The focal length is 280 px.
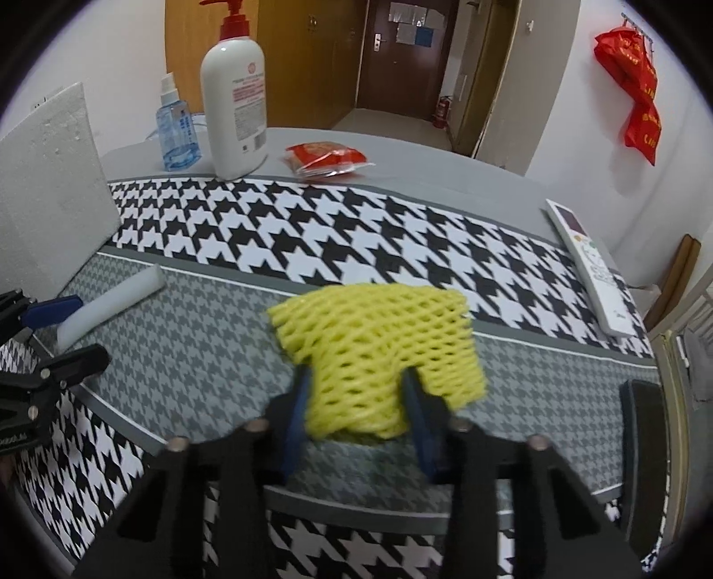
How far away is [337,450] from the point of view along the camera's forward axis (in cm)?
10.7

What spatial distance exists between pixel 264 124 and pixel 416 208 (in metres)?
0.187

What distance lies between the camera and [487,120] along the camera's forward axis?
4.536 feet

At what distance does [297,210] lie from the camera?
204mm

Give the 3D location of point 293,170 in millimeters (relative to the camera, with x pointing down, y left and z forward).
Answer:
(-132, 63, 244)

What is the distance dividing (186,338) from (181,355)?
1.1 centimetres

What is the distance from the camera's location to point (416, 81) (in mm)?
2492

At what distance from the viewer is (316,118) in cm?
180.4

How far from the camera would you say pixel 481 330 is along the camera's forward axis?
15.2cm

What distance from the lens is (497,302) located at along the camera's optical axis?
0.167m

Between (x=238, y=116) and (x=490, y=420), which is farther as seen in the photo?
(x=238, y=116)

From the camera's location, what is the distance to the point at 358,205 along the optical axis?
0.214m

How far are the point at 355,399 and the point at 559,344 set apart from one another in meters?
0.148

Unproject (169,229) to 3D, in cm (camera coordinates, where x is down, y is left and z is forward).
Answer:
(-6.2, 15.7, 18.3)

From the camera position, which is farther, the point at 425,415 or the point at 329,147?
the point at 329,147

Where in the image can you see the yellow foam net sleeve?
(379, 352)

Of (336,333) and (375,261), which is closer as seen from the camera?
(336,333)

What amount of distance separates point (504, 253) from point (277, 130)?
336mm
